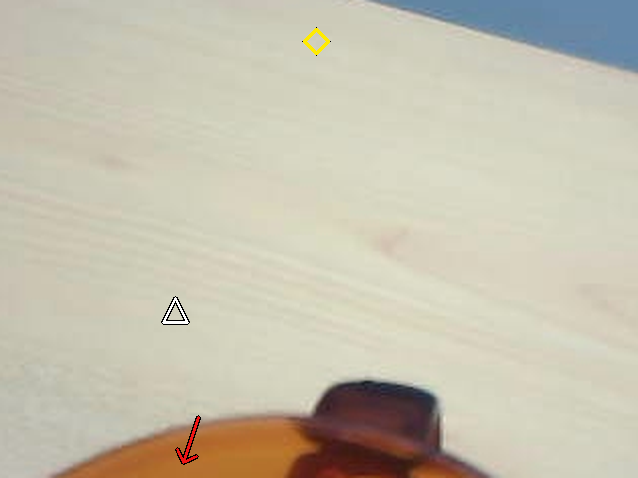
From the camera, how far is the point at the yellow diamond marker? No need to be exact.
41 centimeters

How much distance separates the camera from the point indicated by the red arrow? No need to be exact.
8 centimeters

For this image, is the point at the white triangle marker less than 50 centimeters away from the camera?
Yes

